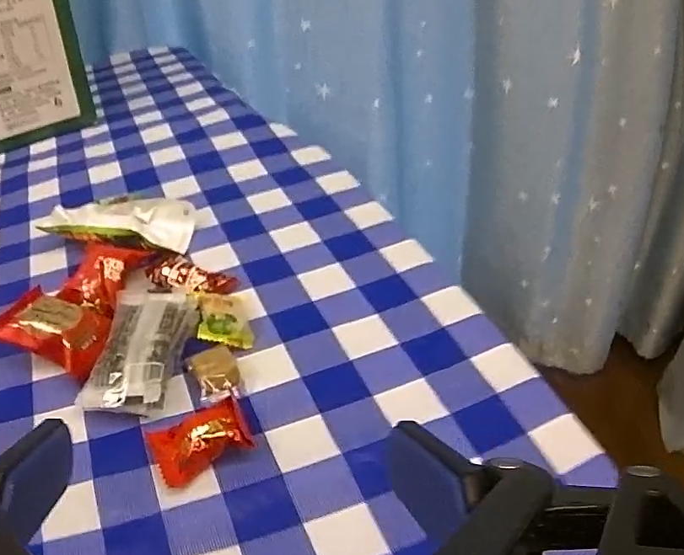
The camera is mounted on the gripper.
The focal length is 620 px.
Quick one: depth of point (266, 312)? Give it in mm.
370 mm from the camera.
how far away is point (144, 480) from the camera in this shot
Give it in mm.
The camera is 274 mm from point (144, 480).
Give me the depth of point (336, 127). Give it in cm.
Close to 102.8 cm.
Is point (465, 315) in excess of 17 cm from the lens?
yes
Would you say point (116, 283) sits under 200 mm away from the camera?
no
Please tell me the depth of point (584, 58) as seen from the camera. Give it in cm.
Depth: 96.0 cm.
